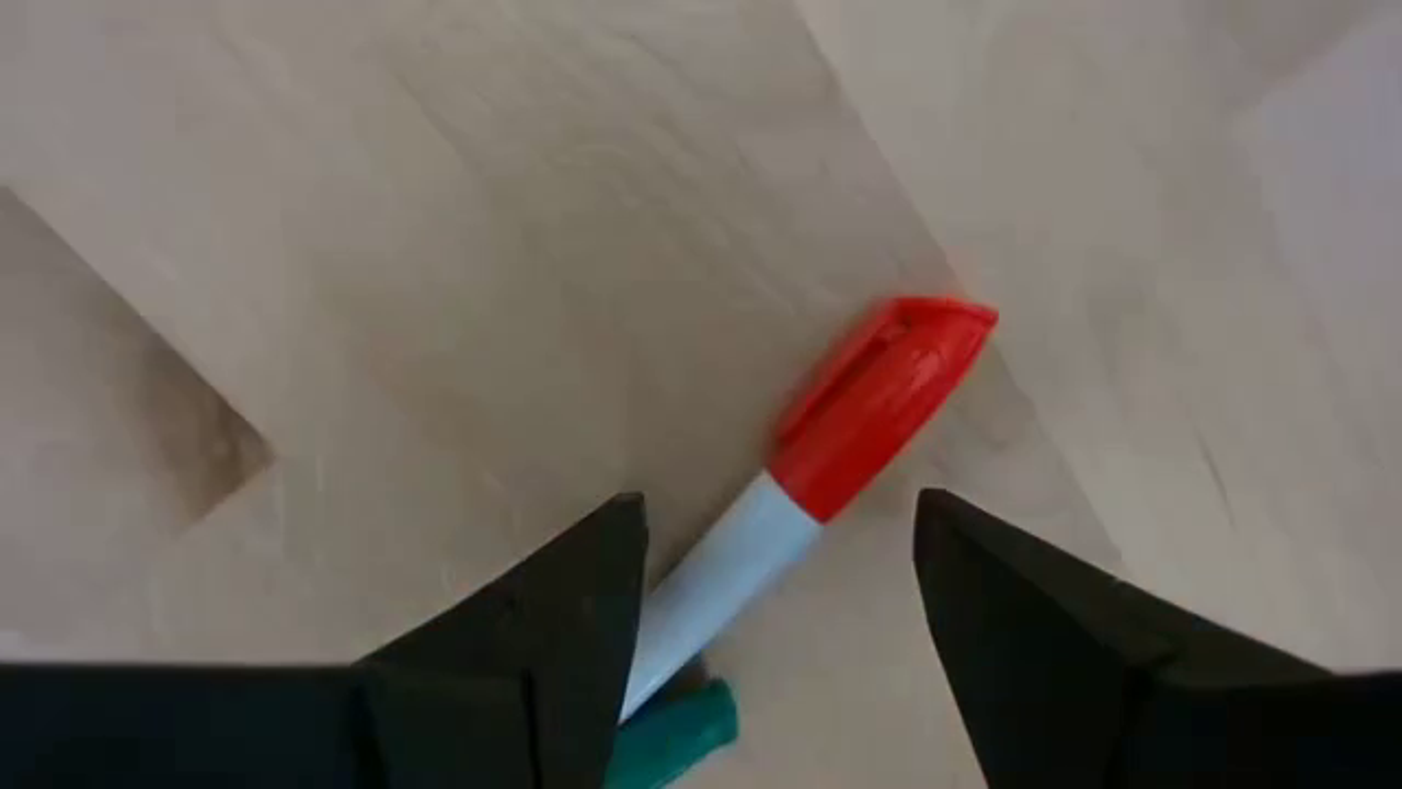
I'm curious how wide the red cap is. In inches, please. -> around 0.6 inches
How long would the red cap be if I held it up to a ruler, in inches? -> around 1.3 inches
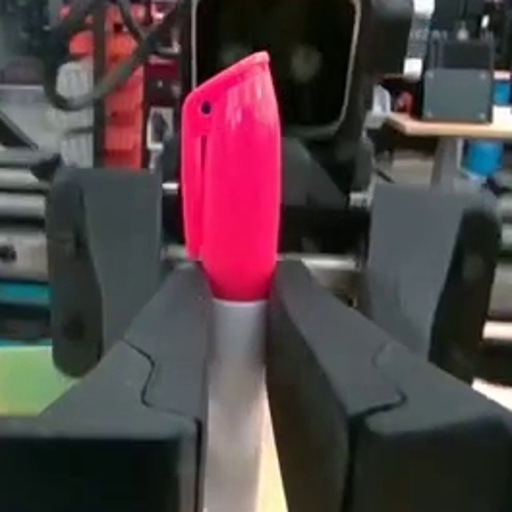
How long would the pink cap be if I held it up to a ruler, in inches? -> around 1.5 inches
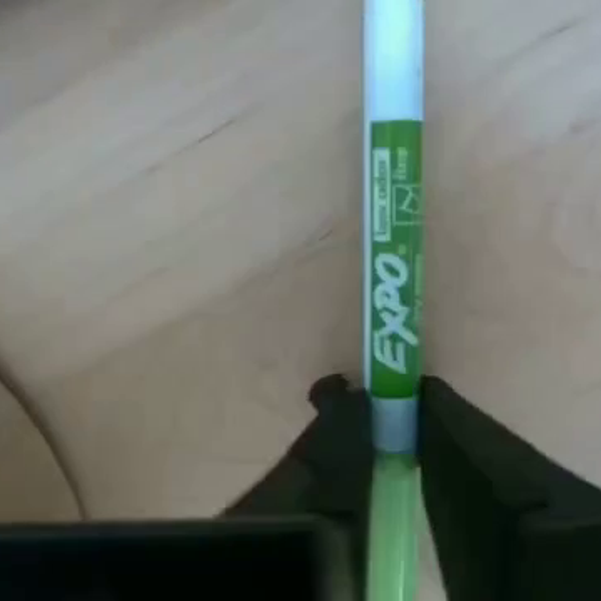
How long would the green label be if I held it up to a ruler, in inches? -> around 1.8 inches
